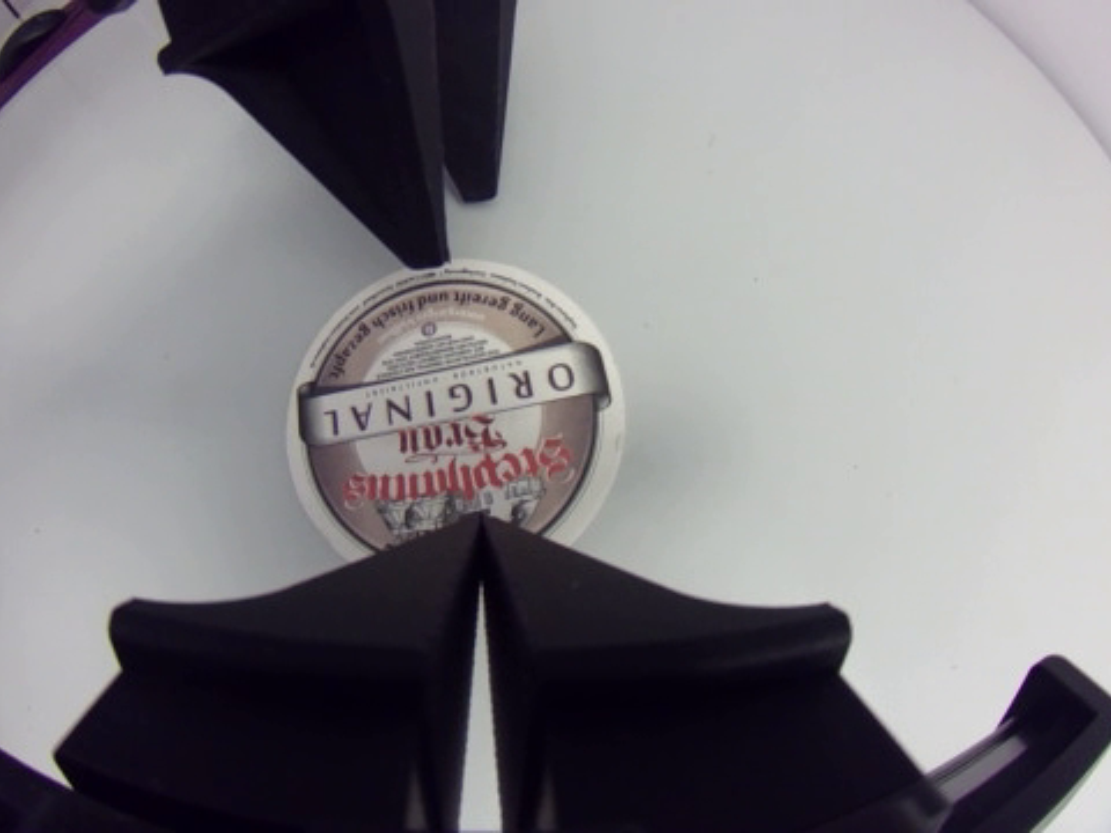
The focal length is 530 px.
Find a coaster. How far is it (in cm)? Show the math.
Pixel: (457, 417)
Opposite edges: (290, 419), (618, 394)
Apparent span = √((618 − 290)² + (419 − 394)²) = 329 px
Real span ≈ 9.7 cm
Depth = focal length × real span / apparent span = 530 × 9.7 / 329 = 15.6 cm
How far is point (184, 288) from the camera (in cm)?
17.8
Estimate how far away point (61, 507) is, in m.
0.158
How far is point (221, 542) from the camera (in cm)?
14.7
